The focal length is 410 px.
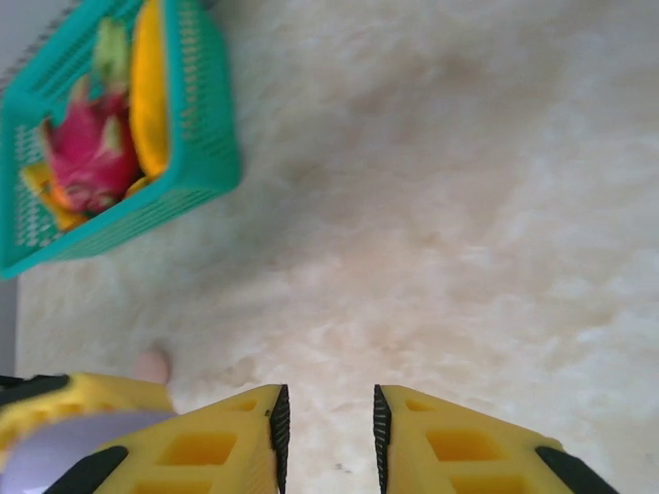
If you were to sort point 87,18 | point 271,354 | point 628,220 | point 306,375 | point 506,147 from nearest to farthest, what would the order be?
point 628,220 < point 506,147 < point 306,375 < point 271,354 < point 87,18

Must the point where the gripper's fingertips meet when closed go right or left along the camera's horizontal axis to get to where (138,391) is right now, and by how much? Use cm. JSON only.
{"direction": "left", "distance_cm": 6.8}

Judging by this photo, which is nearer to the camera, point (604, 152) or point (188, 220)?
point (604, 152)

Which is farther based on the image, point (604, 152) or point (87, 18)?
point (87, 18)

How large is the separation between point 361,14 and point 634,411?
1.181 ft

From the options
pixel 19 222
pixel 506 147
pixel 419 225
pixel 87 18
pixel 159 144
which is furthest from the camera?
pixel 19 222

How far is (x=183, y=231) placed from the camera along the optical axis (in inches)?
18.10

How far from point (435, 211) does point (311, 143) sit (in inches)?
5.44

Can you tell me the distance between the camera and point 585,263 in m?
0.25

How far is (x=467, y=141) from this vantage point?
0.29m

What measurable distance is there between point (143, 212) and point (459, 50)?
12.53 inches

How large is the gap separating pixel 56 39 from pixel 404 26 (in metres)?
0.40

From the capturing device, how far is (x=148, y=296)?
1.581 ft

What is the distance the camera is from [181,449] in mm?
69

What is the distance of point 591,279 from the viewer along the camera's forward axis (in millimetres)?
244

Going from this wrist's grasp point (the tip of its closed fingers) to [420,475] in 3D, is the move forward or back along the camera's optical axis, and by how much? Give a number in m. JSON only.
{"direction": "back", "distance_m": 0.037}

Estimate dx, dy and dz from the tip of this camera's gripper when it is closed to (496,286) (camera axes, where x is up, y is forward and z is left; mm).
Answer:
(11, 180, -112)

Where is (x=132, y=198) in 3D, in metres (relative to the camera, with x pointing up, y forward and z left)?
(0.044, 0.334, 0.164)

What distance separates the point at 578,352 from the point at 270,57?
380 mm

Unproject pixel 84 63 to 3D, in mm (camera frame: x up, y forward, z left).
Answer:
(231, 491, 300)

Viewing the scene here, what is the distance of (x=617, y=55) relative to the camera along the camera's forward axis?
0.820 ft

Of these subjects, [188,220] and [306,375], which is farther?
[188,220]

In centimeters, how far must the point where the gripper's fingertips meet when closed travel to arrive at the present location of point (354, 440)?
25.0

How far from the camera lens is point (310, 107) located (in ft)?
1.25

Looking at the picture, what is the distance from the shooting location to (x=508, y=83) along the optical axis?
11.18 inches

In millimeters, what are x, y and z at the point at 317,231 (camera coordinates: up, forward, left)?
(18, 359, 11)

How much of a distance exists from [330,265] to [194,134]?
160 mm
